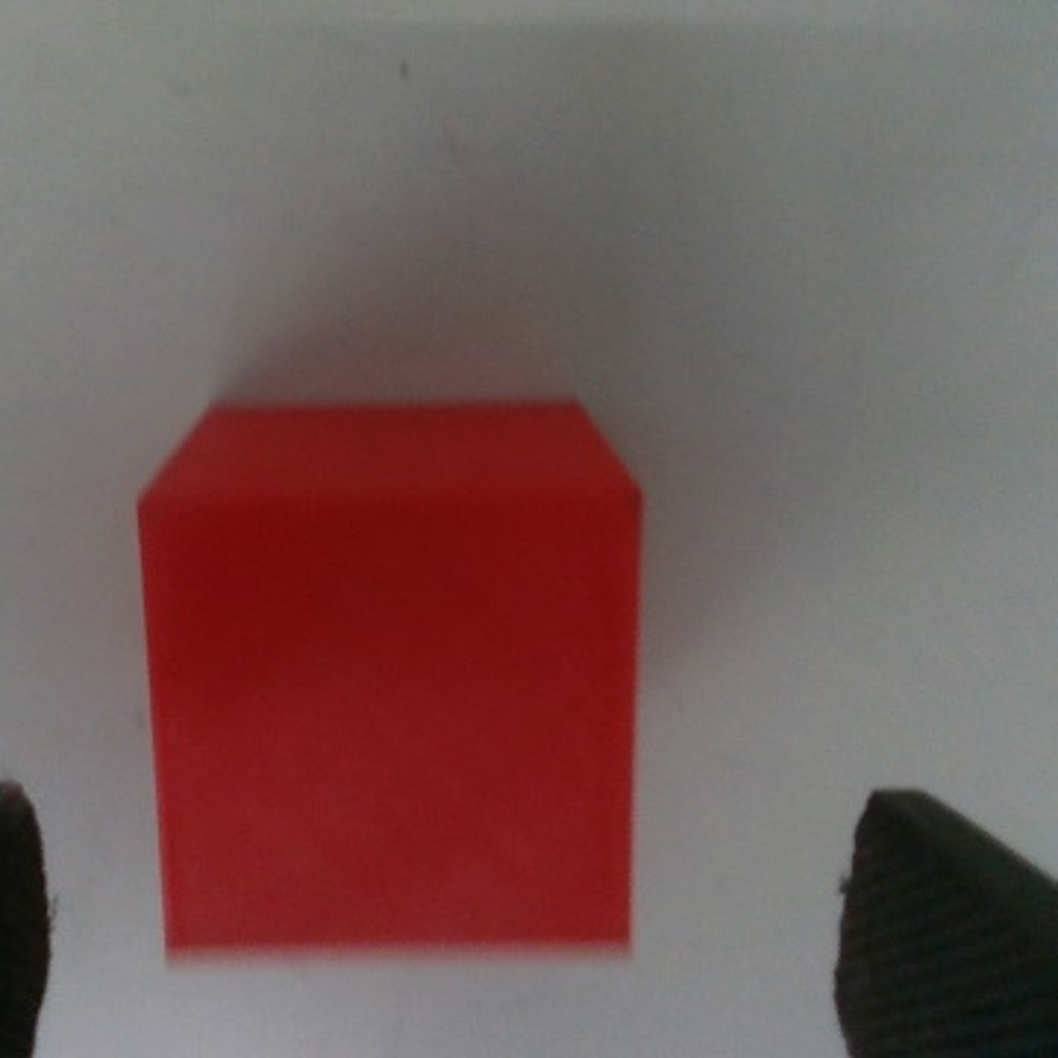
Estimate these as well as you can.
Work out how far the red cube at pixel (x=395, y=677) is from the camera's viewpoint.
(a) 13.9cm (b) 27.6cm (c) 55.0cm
a
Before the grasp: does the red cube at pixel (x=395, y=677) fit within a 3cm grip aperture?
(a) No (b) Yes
a
